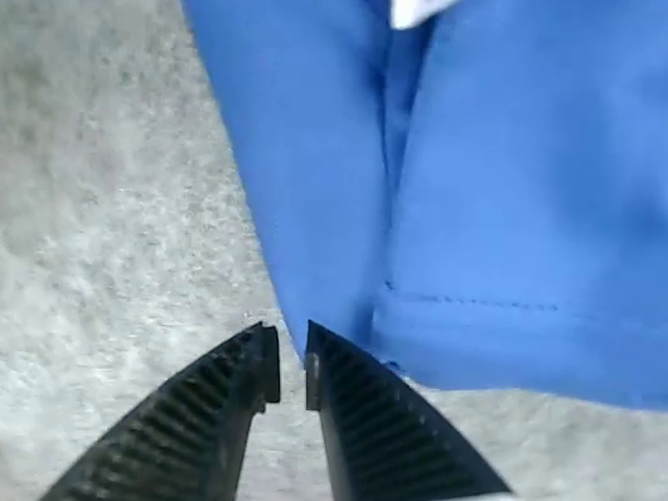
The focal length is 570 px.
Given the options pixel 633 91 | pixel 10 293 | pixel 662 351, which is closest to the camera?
pixel 633 91

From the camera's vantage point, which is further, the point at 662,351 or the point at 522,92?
the point at 662,351

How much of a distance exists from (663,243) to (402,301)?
6.2 centimetres

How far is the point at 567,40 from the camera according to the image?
0.121 meters

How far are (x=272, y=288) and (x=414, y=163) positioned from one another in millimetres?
53

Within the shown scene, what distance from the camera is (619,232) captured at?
0.138m

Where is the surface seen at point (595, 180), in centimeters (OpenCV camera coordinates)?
(5.9, -1.6, 13.3)

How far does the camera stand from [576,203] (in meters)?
0.136

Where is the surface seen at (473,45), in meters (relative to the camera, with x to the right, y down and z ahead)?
(0.029, -0.043, 0.123)

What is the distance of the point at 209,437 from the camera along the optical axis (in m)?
0.095

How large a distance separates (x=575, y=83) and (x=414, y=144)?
0.035 metres

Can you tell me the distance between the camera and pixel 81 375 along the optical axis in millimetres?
188

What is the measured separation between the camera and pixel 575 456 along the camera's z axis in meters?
0.176

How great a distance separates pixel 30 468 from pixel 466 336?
0.580 feet

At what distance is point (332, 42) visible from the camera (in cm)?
12.5

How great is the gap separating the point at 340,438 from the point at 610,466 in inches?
4.64

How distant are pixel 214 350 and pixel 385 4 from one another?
0.081 meters

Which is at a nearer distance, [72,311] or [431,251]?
[431,251]

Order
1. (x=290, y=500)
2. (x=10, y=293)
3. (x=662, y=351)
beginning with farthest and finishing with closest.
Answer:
(x=290, y=500), (x=10, y=293), (x=662, y=351)

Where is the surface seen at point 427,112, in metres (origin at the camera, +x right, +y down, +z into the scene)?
(0.021, -0.031, 0.131)

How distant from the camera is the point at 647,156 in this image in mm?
128

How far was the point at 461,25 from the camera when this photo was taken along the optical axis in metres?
0.120

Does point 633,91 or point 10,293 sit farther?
point 10,293
